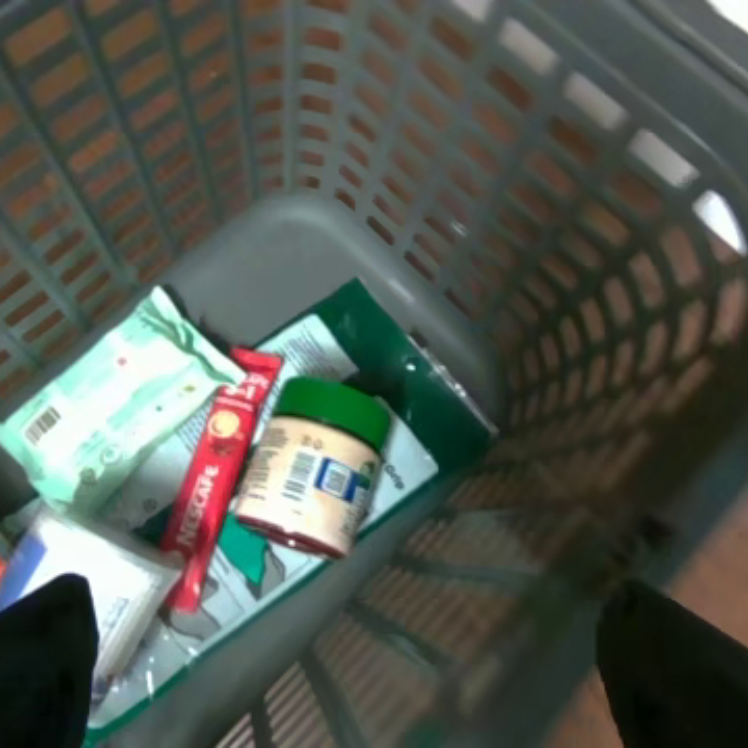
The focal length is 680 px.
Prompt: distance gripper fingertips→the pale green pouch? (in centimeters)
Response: 33.2 centimeters

